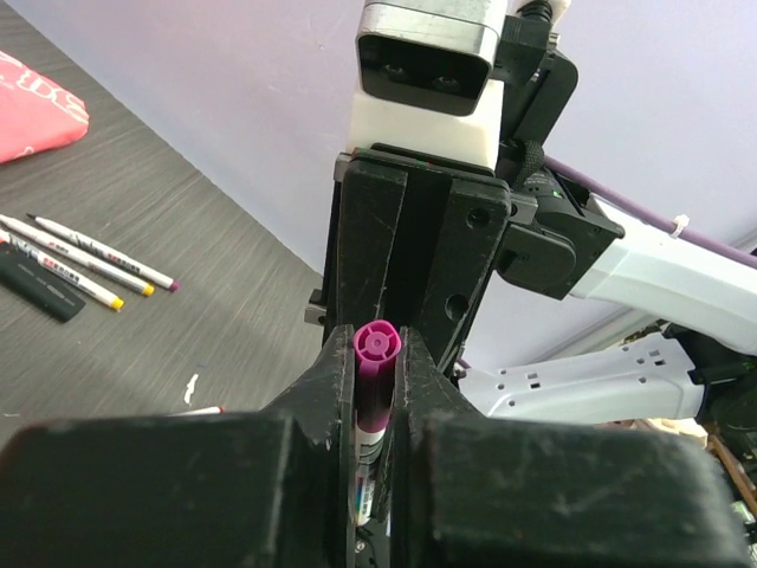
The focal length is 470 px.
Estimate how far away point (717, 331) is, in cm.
32.8
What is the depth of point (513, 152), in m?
0.244
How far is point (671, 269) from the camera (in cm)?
29.3
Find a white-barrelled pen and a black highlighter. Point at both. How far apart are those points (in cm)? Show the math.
White-barrelled pen: pixel (43, 259), depth ≈ 37.0 cm
Black highlighter: pixel (21, 275), depth ≈ 34.7 cm
Offset across the image ≈ 1.3 cm
Depth offset = 37.0 - 34.7 = 2.3 cm
Distance = √(offset across the image² + depth offset²) = √(1.3² + 2.3²) = 2.6 cm
